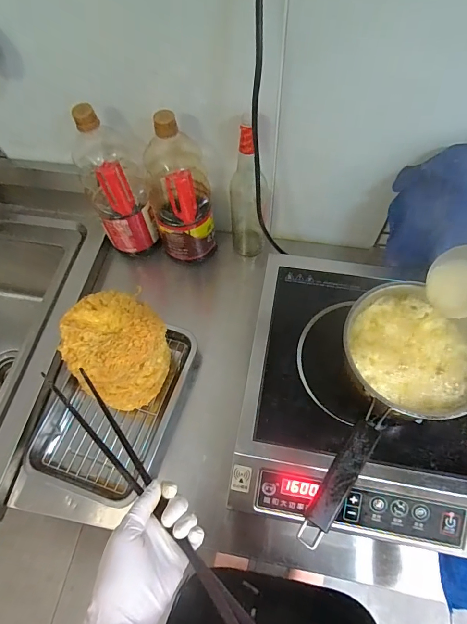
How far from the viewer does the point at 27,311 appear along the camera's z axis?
1134 millimetres

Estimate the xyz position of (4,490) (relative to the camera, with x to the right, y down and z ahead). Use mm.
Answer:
(-371, 289, 575)

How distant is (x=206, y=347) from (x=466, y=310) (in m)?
0.453

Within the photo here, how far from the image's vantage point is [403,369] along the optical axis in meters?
0.462

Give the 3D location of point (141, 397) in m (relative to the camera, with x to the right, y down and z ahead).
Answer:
(-0.156, 0.145, 0.605)

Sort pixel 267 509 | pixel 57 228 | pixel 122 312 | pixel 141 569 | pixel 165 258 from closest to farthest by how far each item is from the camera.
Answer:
pixel 141 569 → pixel 267 509 → pixel 122 312 → pixel 165 258 → pixel 57 228

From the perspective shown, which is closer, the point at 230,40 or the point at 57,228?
the point at 230,40

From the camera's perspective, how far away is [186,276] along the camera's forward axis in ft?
2.767

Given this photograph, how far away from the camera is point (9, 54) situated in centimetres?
57.8

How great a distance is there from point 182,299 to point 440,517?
2.117ft

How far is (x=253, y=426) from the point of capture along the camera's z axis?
513mm

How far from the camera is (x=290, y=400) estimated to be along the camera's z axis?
0.532 m

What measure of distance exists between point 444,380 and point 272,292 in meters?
0.287

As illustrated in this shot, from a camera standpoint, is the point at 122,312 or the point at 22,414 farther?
the point at 22,414

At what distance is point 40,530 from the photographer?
4.055ft

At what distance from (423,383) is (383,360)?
54mm

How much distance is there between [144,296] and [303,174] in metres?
0.441

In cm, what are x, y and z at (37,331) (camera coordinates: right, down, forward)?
(-37.9, 3.8, 69.9)

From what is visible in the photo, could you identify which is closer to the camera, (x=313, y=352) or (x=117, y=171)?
(x=313, y=352)

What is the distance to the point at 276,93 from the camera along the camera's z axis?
548 millimetres

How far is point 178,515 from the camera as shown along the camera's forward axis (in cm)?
33.2

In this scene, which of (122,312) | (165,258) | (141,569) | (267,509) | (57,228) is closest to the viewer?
(141,569)

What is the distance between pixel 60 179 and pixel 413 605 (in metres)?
1.593
